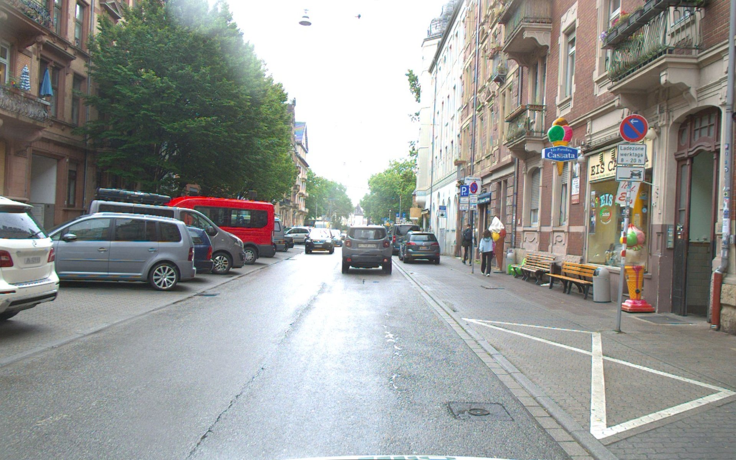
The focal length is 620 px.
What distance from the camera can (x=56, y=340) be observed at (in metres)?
8.17

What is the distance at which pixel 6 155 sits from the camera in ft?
80.1

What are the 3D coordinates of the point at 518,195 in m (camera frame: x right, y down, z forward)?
(5.54, -1.14, 23.67)

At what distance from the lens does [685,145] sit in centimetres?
1189

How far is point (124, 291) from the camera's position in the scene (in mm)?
13769

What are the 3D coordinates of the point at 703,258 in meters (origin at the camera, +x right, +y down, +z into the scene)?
(6.47, 0.60, 12.15)

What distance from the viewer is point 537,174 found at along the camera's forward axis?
2206 centimetres

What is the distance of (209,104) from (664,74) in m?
20.5

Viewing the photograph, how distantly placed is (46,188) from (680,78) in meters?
27.6

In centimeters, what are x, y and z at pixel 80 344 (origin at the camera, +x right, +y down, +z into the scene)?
(-375, 144, 791)

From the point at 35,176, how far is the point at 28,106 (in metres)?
6.41

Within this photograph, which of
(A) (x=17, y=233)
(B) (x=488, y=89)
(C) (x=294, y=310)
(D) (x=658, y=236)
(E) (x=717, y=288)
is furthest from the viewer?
(B) (x=488, y=89)

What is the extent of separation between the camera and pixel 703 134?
37.0 ft

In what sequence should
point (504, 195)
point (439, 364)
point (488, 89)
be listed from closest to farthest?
point (439, 364) < point (504, 195) < point (488, 89)

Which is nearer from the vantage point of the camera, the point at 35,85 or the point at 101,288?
the point at 101,288

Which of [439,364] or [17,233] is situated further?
[17,233]

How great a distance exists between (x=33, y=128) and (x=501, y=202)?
62.8 ft

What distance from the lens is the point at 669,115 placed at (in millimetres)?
12069

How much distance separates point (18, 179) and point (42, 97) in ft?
10.9

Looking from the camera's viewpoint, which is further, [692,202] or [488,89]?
[488,89]

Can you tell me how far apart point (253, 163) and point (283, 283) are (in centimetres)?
1798

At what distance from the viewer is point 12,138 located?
24.4 meters

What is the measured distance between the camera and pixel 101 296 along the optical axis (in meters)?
12.6
